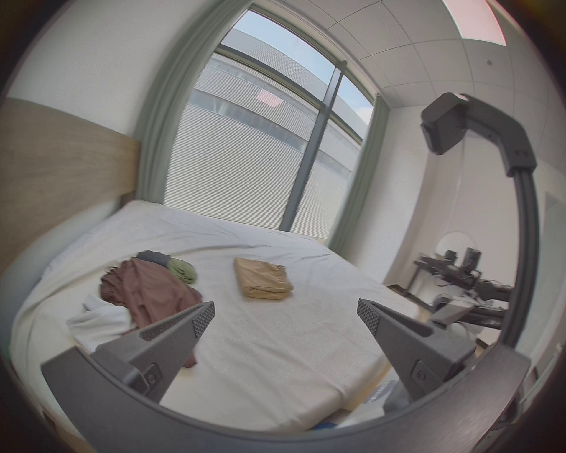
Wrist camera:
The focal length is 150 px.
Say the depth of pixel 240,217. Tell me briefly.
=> The camera is 1.64 m from pixel 240,217.
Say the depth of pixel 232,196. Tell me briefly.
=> The camera is 1.52 m from pixel 232,196.
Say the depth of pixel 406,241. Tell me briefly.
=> The camera is 1.77 m from pixel 406,241.
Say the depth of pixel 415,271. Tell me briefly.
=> The camera is 1.93 m from pixel 415,271.
